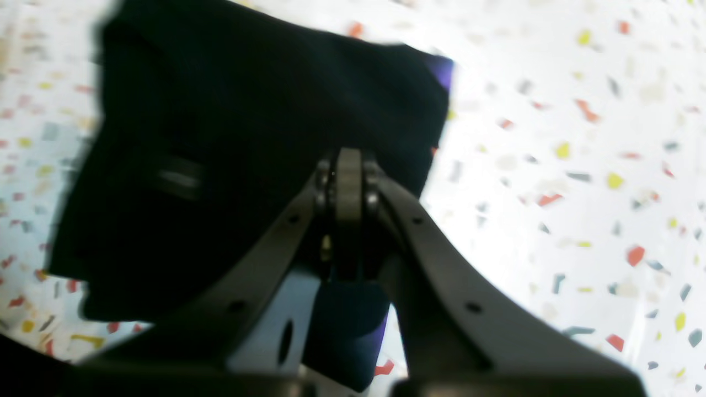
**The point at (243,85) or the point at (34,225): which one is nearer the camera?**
the point at (243,85)

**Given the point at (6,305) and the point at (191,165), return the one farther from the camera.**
the point at (6,305)

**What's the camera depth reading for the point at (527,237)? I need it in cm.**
approximately 20.0 cm

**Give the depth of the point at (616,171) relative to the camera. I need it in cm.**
approximately 19.2 cm

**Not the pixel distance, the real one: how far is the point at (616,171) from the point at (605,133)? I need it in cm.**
approximately 2.6 cm

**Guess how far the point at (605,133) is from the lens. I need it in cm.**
approximately 19.2 cm

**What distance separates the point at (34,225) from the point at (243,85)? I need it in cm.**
approximately 21.0 cm

